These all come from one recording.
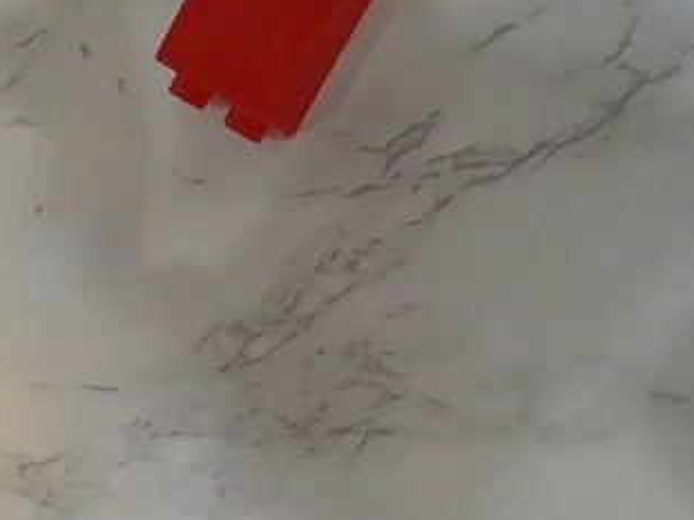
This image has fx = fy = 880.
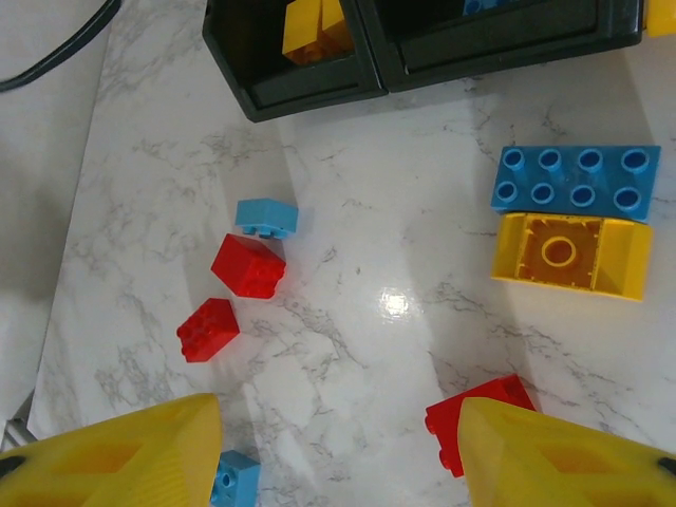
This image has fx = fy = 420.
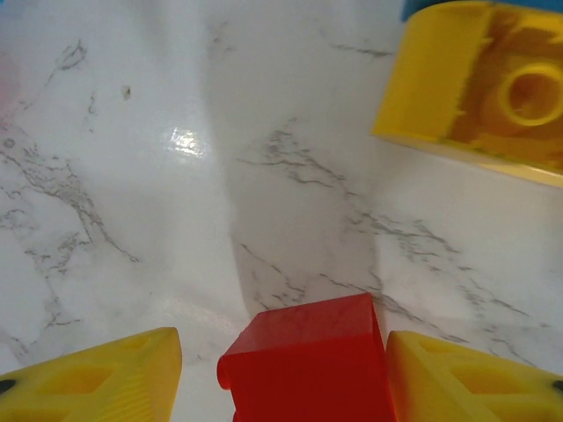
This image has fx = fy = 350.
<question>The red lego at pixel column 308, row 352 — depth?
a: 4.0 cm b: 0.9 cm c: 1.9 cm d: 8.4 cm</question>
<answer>d</answer>
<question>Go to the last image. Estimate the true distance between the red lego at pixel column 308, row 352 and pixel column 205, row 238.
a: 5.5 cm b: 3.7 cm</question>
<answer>a</answer>
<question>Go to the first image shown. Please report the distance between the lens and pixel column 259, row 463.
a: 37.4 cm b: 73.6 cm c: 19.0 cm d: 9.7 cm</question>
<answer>c</answer>
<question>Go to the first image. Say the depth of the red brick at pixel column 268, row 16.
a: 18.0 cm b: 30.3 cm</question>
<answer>a</answer>
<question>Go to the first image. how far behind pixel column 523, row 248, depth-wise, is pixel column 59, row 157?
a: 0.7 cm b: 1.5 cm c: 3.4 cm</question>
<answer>c</answer>
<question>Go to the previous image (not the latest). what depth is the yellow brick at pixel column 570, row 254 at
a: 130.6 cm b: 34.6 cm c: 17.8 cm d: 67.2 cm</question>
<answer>c</answer>
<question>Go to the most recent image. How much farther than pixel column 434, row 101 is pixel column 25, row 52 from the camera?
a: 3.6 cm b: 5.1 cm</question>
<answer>b</answer>
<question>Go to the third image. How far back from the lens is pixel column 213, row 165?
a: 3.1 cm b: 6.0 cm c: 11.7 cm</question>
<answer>c</answer>
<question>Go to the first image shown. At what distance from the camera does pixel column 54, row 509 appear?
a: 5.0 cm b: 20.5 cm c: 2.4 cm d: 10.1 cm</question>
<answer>b</answer>
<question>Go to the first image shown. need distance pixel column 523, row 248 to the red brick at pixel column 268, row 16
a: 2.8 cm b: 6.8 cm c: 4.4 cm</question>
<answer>b</answer>
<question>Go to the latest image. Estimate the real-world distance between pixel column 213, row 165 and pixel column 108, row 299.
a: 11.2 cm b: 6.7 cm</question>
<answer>b</answer>
